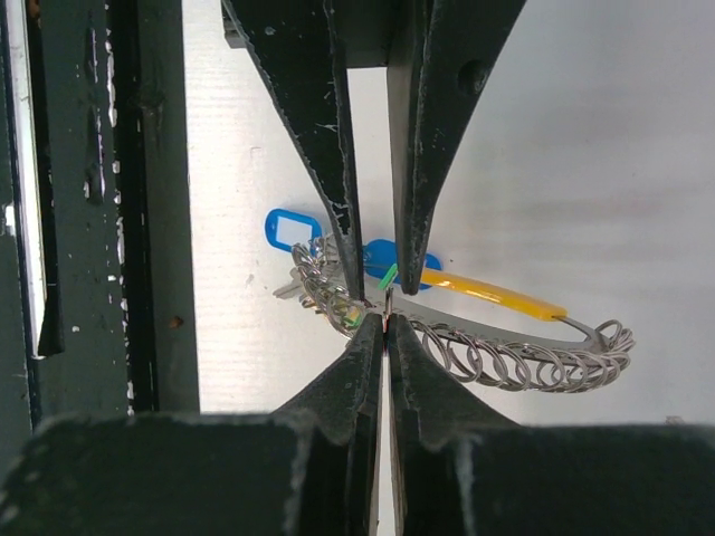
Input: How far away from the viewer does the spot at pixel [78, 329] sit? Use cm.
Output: Maybe 29.8 centimeters.
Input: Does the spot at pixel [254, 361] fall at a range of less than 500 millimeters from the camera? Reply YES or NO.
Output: YES
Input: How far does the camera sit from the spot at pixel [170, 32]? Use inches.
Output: Maybe 11.3 inches.
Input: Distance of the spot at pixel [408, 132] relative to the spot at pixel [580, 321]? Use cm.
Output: roughly 20.4 centimeters
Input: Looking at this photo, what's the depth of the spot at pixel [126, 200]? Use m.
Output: It's about 0.295 meters away.
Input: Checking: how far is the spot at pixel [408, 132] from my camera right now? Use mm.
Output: Approximately 120 millimeters.
